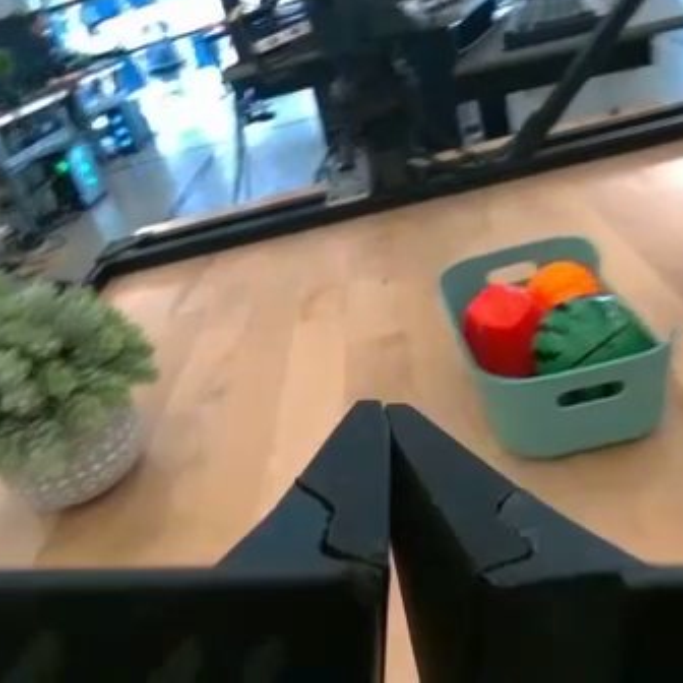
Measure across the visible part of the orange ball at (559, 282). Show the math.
True size ≈ 4.0 cm
Endpoints: (531, 292), (591, 272)
Size in pixels = √((591 - 531)² + (292 - 272)²) = 63 px
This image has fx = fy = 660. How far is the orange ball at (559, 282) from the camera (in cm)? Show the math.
Distance = focal length × true size / size in pixels = 660 × 4.0 / 63 = 41.9 cm
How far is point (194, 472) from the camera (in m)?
0.426
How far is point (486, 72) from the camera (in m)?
1.078
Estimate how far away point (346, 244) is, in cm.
70.3
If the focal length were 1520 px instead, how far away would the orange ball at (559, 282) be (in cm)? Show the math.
Distance = focal length × true size / size in pixels = 1520 × 4.0 / 63 = 96.5 cm
